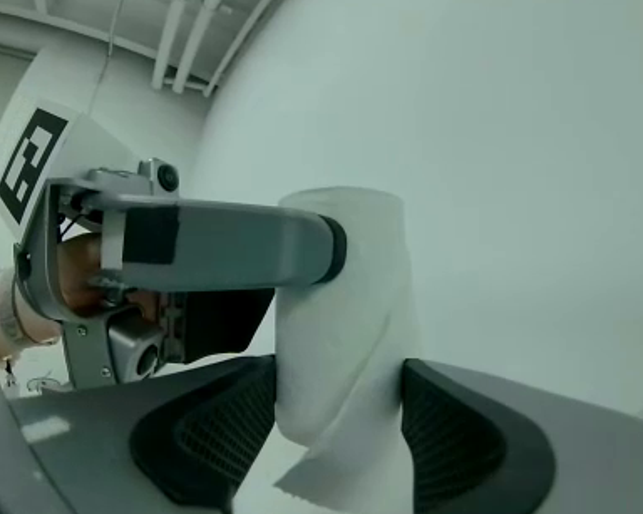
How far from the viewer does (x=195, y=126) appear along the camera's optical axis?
1841mm

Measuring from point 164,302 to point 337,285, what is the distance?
112 millimetres

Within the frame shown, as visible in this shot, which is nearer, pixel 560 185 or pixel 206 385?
pixel 206 385

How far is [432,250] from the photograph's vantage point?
200 millimetres

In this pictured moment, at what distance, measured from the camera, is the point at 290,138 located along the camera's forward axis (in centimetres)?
45.0

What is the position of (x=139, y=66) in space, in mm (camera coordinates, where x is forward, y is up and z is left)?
(1532, 1523, 1539)

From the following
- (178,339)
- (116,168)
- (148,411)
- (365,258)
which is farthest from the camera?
(178,339)

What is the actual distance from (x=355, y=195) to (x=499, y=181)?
144 millimetres

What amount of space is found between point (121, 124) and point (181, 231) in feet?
7.654

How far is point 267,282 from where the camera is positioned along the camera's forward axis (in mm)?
84

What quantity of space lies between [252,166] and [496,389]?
63.8 centimetres

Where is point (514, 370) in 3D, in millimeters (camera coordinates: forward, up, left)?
(135, -79, -127)

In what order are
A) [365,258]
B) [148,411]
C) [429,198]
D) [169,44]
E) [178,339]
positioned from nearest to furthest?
[148,411] < [365,258] < [178,339] < [429,198] < [169,44]

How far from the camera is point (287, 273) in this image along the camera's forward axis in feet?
0.273

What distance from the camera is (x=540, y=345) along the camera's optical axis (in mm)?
125

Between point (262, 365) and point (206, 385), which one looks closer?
point (206, 385)

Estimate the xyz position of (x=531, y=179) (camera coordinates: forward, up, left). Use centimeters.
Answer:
(14.0, 5.3, -14.9)

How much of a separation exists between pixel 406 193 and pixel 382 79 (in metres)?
0.174

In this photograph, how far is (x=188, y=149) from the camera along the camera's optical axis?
6.020ft

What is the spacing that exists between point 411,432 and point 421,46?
1.192 feet

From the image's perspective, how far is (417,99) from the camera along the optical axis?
0.229 m

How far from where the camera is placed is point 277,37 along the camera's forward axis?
0.730m
